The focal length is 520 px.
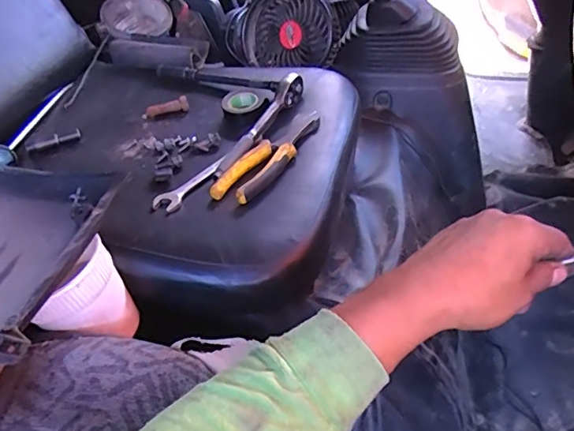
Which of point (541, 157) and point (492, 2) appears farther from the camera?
point (492, 2)

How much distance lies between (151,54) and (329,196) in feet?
1.286

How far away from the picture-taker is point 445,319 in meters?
0.332

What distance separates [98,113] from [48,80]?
0.309 feet

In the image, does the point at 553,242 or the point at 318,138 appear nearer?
the point at 553,242

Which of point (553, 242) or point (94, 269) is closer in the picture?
point (553, 242)

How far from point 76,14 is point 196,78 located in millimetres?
516

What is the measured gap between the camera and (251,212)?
0.532 m

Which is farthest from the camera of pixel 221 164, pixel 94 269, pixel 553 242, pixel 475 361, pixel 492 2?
pixel 492 2

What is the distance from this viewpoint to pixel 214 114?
0.677 metres

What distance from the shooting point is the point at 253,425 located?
11.78 inches

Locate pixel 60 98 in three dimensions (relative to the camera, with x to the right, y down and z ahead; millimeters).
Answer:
(-319, -165, 726)

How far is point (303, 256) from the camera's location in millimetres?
502

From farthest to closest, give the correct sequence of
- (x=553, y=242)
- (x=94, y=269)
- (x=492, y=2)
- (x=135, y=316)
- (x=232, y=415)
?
(x=492, y=2), (x=135, y=316), (x=94, y=269), (x=553, y=242), (x=232, y=415)

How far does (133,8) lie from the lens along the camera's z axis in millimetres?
881

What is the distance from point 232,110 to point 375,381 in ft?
1.418

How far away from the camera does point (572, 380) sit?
0.695 metres

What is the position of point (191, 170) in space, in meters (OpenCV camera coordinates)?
(-0.109, -0.051, 0.590)

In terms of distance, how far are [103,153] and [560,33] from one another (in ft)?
3.066

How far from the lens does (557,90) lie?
3.616ft

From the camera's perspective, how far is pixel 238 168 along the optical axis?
567 millimetres

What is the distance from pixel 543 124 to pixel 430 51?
19.72 inches

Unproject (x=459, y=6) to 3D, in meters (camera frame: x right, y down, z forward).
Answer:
(0.655, -0.793, 1.960)
